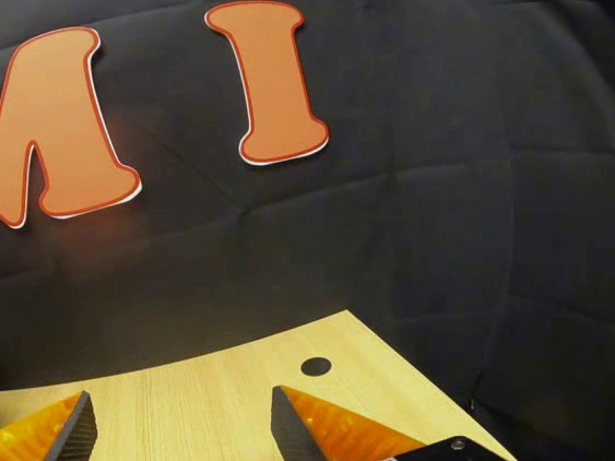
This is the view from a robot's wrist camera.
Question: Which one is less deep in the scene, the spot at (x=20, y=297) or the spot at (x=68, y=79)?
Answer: the spot at (x=68, y=79)

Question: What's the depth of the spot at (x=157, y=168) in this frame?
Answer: about 46.9 cm

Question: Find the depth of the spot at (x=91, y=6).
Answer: about 33.7 cm

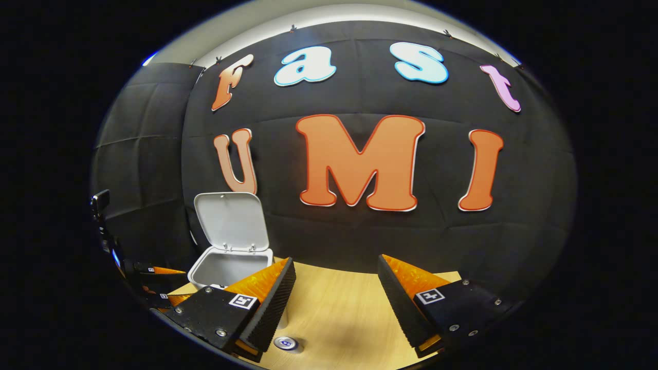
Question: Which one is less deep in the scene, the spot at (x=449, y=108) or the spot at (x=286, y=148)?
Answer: the spot at (x=449, y=108)

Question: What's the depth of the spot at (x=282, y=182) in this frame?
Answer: about 56.1 cm

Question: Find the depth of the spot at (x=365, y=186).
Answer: about 47.7 cm

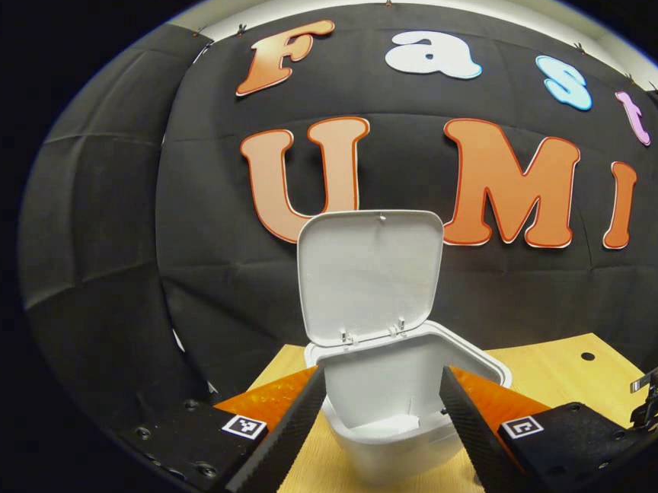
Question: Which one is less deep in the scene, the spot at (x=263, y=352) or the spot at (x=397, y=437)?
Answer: the spot at (x=397, y=437)

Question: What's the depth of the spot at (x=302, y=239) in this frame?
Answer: about 29.2 cm

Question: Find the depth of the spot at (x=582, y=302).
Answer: about 44.6 cm

